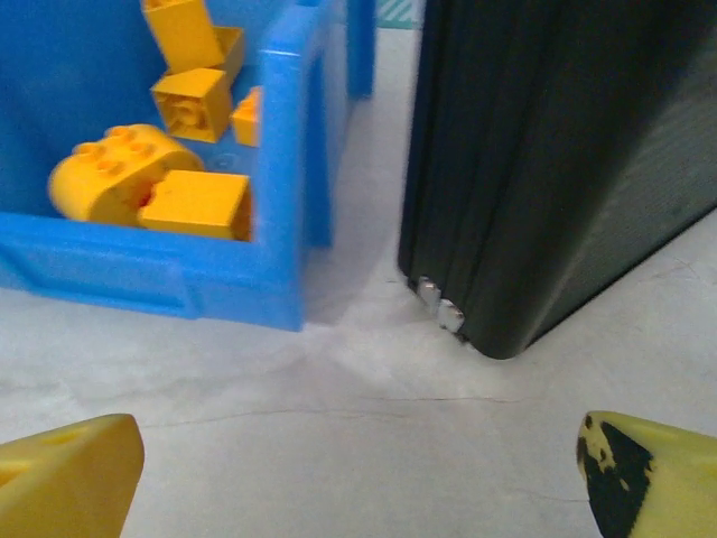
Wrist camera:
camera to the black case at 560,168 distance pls 9.6 cm.
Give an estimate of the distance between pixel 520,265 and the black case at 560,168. 3.4 cm.
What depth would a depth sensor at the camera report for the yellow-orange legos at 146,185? 19.9 cm.
